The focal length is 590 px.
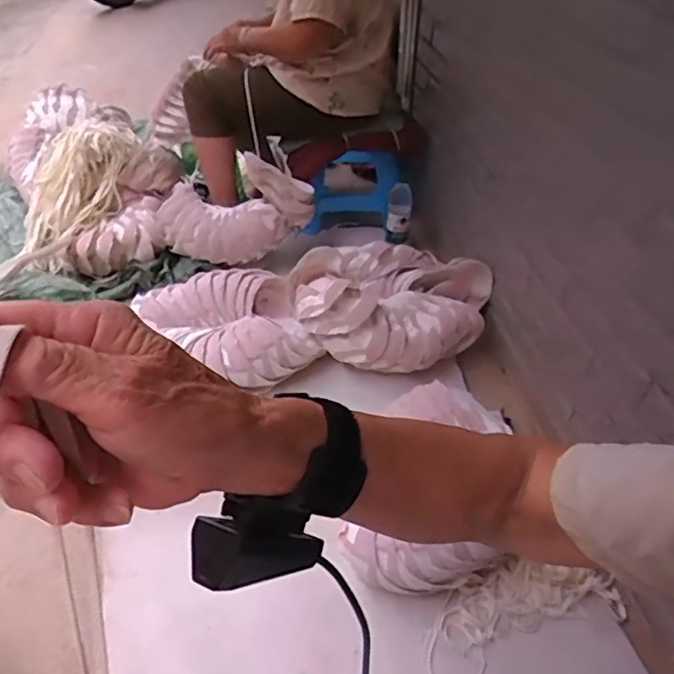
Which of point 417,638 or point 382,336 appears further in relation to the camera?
point 382,336

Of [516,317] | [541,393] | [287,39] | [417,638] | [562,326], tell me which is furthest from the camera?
[287,39]

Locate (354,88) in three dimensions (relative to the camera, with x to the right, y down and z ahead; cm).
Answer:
(4.6, -65.6, 155.6)

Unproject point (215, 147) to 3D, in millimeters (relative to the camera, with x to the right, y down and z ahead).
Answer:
(-319, -498, 1549)

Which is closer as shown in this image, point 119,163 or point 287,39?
point 287,39

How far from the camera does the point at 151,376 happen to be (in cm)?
21.2

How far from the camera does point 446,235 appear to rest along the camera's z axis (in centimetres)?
161.4

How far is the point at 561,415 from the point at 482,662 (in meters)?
0.442

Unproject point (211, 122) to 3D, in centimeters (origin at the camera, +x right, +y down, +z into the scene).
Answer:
(-33.7, -57.3, 157.7)

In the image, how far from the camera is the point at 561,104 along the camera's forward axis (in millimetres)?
1084

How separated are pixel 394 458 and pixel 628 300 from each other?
2.377 ft

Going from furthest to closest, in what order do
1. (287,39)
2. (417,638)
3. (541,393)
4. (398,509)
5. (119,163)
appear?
(119,163) > (287,39) > (541,393) > (417,638) > (398,509)

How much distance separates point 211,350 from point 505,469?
949 millimetres

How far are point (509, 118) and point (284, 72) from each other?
56.4cm

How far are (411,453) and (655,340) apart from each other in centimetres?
62.9

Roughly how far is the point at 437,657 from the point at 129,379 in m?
0.836

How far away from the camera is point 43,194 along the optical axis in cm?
158.7

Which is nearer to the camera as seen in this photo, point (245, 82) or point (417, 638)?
point (417, 638)

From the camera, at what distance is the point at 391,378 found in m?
1.319

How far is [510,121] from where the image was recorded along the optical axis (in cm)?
130.3

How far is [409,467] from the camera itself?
0.307 metres

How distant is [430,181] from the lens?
5.720 feet

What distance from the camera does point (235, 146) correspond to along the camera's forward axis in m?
1.593
